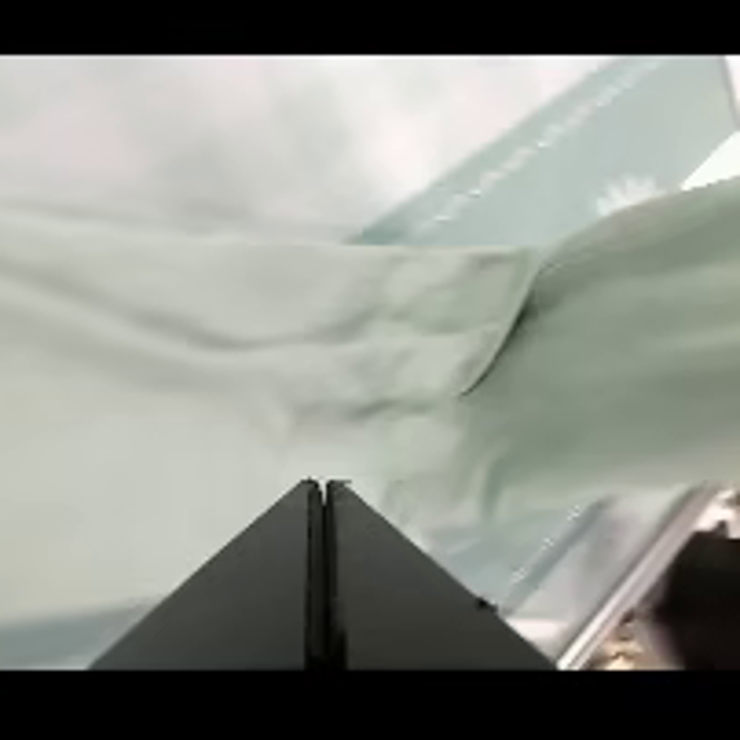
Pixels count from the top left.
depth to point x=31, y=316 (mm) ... 359
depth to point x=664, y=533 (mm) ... 659
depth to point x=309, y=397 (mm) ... 453
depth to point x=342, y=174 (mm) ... 456
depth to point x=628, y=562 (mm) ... 640
